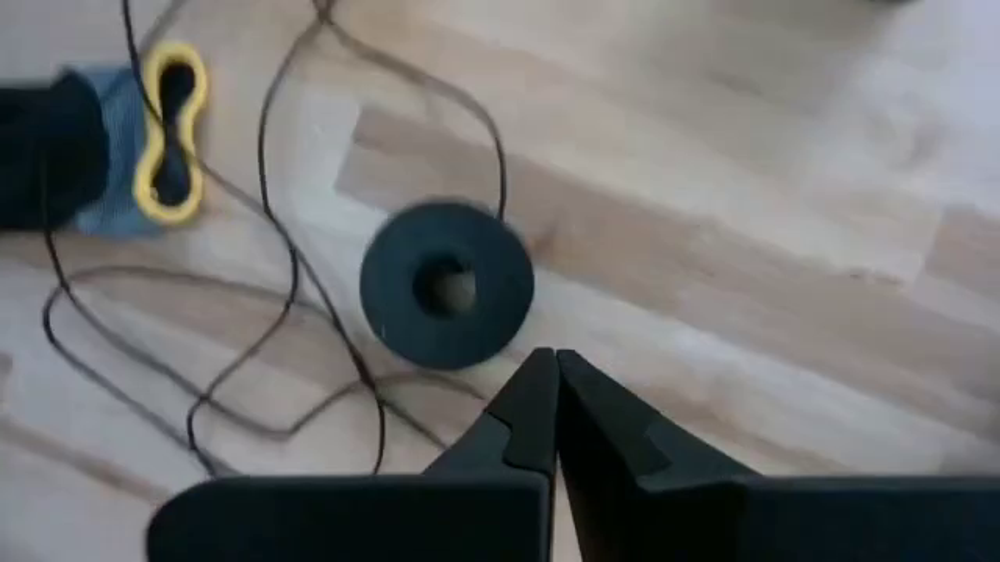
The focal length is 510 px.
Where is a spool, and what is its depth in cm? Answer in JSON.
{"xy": [446, 266], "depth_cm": 20.9}
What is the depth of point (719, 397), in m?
0.222
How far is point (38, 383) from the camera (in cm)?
25.1
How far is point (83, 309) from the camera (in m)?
0.248
